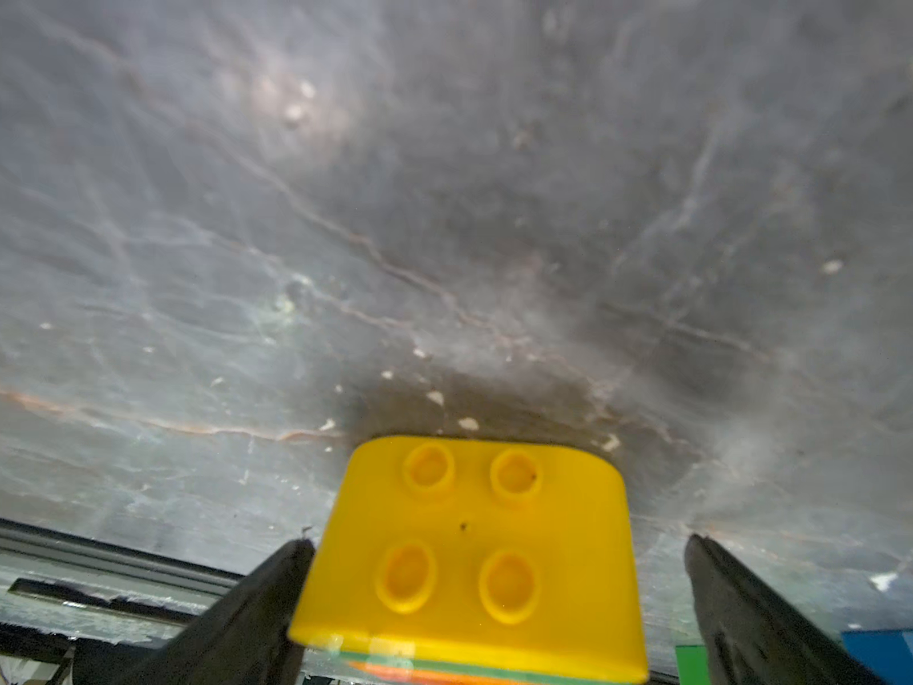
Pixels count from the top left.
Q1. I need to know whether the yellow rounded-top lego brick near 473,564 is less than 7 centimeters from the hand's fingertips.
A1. yep

